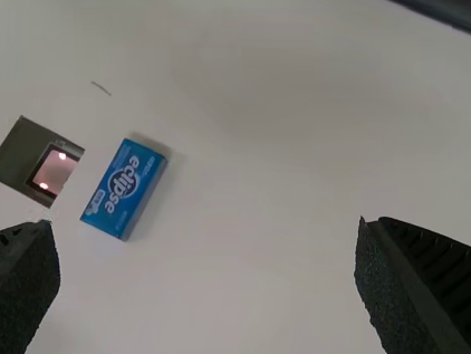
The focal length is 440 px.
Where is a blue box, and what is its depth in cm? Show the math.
Position in the image: (127, 184)
Edge pixels: (103, 230), (148, 147)
Apparent span = √((148 − 103)² + (230 − 147)²) = 94 px
True span ≈ 7.6 cm
Distance = focal length × true span / apparent span = 440 × 7.6 / 94 = 35.6 cm
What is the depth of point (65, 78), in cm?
39.8
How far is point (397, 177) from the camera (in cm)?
37.2
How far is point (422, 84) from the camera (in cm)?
39.0
